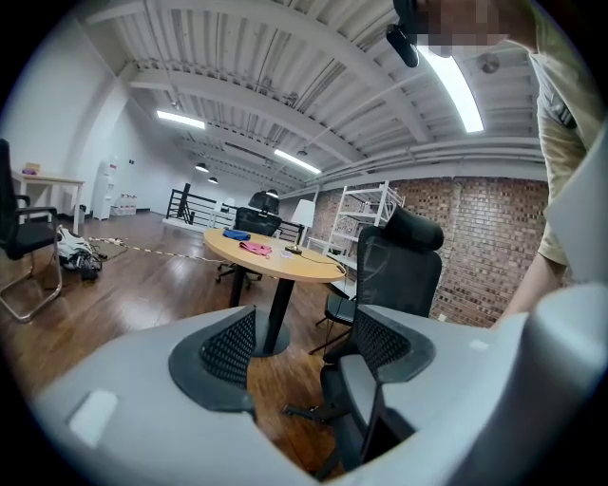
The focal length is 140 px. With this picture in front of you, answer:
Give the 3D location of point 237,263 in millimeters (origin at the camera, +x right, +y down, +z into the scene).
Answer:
(-265, 99, 522)

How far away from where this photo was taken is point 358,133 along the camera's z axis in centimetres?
227.5

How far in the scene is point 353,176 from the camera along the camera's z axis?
351.8 centimetres

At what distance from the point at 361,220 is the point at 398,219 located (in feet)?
7.96

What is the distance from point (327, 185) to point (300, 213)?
154.65 inches

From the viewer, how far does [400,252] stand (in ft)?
1.72

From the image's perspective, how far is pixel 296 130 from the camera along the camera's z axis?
2227 millimetres

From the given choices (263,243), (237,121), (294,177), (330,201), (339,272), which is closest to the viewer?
(339,272)

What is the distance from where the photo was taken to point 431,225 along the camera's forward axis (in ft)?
1.74

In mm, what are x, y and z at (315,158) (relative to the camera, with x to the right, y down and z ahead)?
(275, -2233, 3666)

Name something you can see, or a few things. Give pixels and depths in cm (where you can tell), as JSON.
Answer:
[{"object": "armrest", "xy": [361, 393]}, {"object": "chair", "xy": [398, 267], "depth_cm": 51.1}]

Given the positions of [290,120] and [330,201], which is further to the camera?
[330,201]

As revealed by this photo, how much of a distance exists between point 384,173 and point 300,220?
271.2 centimetres

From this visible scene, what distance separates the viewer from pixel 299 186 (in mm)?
5484

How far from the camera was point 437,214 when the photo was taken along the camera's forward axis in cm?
165.9

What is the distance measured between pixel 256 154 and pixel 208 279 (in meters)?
3.87

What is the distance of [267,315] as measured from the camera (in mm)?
1266

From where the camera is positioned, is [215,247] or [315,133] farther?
[315,133]
